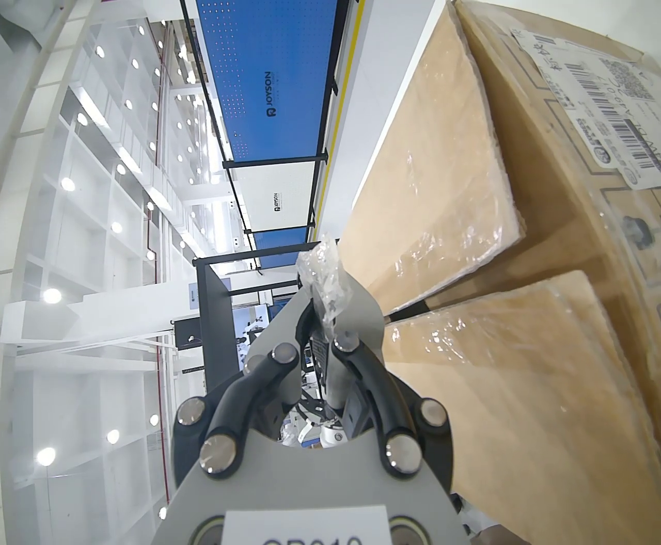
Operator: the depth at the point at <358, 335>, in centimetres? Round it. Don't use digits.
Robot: Ten centimetres
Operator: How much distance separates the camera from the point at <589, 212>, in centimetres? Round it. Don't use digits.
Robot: Seven centimetres
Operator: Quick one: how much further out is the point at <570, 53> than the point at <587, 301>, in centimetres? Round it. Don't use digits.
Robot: Three centimetres
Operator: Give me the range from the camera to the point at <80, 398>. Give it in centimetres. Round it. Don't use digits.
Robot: Three hundred two centimetres
